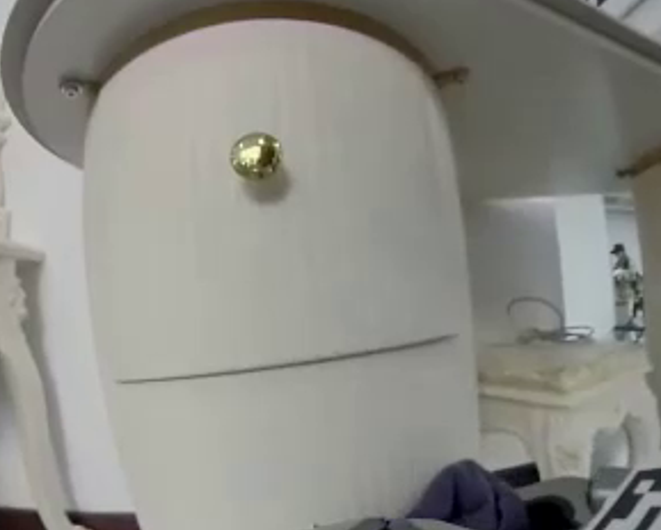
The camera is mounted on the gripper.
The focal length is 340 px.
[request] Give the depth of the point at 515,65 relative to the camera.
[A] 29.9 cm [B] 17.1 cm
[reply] [A]
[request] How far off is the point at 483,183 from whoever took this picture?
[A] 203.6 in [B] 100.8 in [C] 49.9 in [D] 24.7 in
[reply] [D]
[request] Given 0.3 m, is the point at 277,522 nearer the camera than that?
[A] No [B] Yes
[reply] [B]
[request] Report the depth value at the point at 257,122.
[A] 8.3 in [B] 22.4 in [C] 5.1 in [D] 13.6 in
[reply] [A]
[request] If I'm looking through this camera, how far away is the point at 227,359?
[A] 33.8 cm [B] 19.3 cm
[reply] [B]
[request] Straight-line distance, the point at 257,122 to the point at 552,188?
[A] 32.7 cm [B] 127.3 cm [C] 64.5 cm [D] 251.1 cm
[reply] [C]
